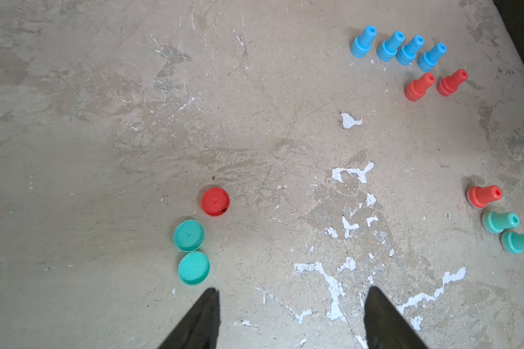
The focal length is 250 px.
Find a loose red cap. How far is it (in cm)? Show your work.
Location: (214, 201)
Endpoints: (208, 189), (222, 214)
Span in pixels = √((222 - 208)² + (214 - 189)²) = 29 px
Real span ≈ 2.6 cm
Depth = focal length × real span / span in pixels = 250 × 2.6 / 29 = 22.4 cm
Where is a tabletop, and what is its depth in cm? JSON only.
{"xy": [55, 93], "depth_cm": 24.0}
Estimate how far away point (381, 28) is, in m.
0.410
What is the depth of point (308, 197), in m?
0.279
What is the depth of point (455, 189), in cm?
34.3
